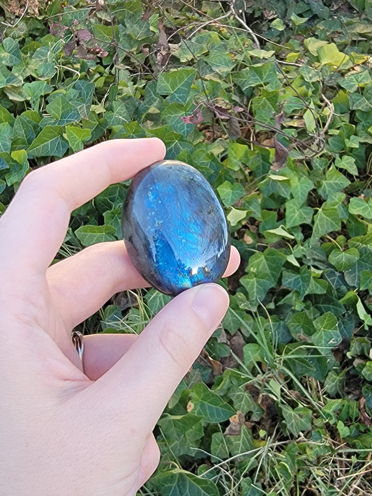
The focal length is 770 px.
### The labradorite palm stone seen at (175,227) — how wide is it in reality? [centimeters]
approximately 3.9 cm

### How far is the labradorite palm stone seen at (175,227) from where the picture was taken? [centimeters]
approximately 28.7 cm

